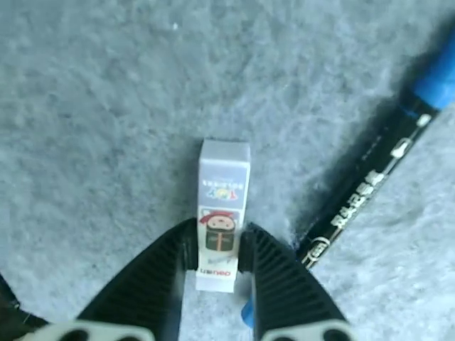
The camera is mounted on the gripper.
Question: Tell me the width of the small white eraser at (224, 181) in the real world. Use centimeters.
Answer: 1.6 cm.

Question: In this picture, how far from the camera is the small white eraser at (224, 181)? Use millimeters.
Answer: 98 mm.

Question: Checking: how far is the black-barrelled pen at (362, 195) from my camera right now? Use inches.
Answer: 4.2 in.

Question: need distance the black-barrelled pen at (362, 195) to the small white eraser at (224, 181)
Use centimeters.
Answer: 4.6 cm.

